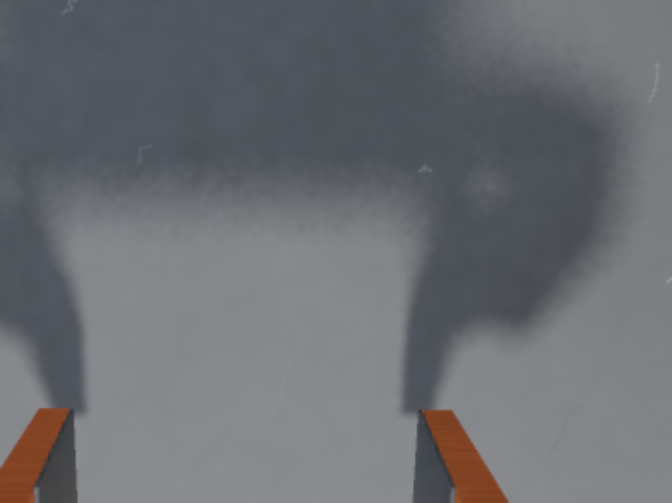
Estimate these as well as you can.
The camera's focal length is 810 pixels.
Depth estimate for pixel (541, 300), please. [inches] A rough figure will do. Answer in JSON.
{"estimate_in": 8}
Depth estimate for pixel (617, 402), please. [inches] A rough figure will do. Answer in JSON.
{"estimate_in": 8}
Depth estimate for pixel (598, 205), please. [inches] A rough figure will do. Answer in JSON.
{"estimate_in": 7}
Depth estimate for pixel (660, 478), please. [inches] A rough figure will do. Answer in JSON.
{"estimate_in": 8}
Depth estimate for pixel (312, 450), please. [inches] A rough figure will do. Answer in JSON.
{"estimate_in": 8}
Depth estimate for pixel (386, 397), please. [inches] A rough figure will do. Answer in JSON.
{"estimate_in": 8}
